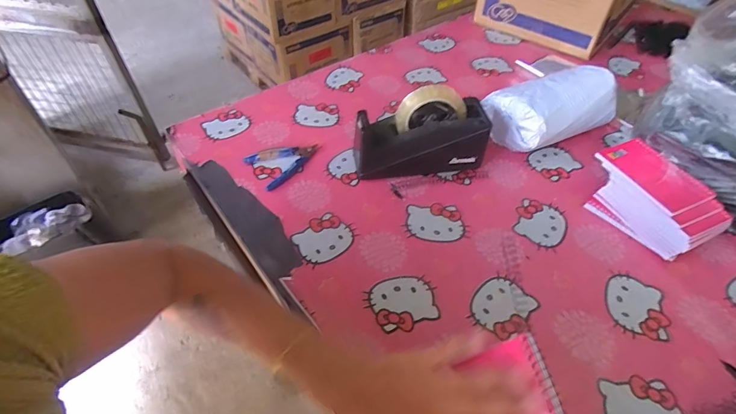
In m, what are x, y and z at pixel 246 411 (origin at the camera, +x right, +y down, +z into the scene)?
(-0.373, 0.630, 1.267)

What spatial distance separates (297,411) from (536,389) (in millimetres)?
1122

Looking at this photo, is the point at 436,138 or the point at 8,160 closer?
the point at 436,138

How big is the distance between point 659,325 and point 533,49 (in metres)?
0.664

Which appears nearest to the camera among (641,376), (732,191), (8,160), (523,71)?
(641,376)

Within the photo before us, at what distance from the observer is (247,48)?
2339mm

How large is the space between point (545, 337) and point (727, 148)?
0.366 meters

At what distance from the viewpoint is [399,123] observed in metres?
0.626

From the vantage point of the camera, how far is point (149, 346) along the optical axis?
138.3 cm

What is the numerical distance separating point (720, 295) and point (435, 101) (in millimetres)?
452

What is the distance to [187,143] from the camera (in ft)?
2.320

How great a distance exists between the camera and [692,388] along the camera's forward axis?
45.4cm

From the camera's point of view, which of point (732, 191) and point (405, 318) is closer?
point (405, 318)

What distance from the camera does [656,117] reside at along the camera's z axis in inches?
24.49

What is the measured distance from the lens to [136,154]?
6.566 ft

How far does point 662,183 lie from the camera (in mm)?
577

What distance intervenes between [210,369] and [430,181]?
3.624 ft

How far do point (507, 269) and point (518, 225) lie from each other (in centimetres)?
8.3

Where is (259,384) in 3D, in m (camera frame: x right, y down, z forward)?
(-0.352, 0.575, 1.336)

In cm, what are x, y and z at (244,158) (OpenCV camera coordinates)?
(-20.4, -8.0, 67.9)

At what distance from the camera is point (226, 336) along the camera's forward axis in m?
0.387

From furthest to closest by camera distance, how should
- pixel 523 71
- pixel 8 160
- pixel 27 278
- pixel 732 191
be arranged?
pixel 8 160
pixel 523 71
pixel 732 191
pixel 27 278
